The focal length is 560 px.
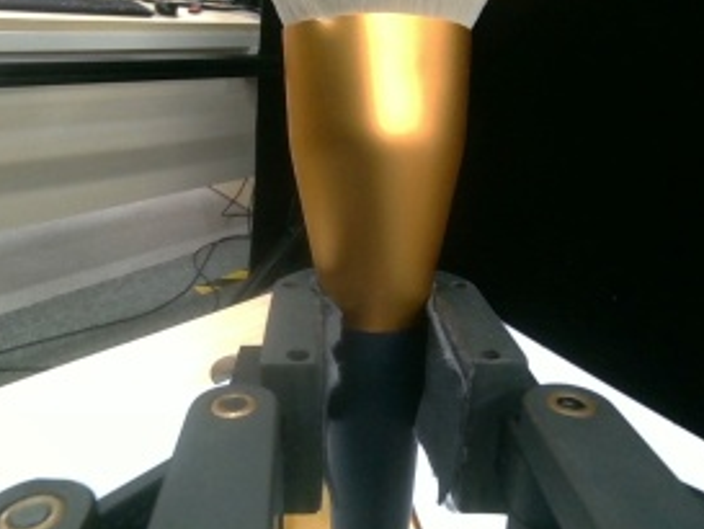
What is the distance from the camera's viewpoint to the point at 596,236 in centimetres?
88.9

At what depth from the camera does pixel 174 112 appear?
61.33 inches

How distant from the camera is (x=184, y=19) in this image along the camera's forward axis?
1.47 m

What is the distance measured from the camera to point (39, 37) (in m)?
1.18

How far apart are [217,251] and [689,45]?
157.0cm

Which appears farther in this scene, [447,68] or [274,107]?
[274,107]

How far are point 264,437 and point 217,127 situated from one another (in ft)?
5.72

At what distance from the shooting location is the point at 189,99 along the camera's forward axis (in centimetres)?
157.7

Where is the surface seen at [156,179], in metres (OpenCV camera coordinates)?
(-0.574, -0.248, 1.611)

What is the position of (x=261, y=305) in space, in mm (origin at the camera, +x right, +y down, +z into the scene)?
(-92, 42, 559)

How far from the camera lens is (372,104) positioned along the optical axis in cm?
8.0

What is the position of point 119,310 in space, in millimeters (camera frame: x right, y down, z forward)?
(-681, 136, 1597)

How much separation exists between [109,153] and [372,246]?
1550 millimetres

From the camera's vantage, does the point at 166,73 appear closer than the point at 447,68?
No

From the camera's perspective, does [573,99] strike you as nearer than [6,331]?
Yes

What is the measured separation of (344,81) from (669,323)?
91.1cm

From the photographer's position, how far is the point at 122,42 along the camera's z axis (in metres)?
1.31

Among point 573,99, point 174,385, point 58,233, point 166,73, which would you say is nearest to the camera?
point 174,385

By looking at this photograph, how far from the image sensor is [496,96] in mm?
925

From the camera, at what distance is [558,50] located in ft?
2.77

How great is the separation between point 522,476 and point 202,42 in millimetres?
1602

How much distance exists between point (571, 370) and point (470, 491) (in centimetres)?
47.7

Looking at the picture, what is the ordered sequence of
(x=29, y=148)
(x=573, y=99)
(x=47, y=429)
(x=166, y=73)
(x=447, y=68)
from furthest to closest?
(x=29, y=148) > (x=166, y=73) > (x=573, y=99) > (x=47, y=429) > (x=447, y=68)
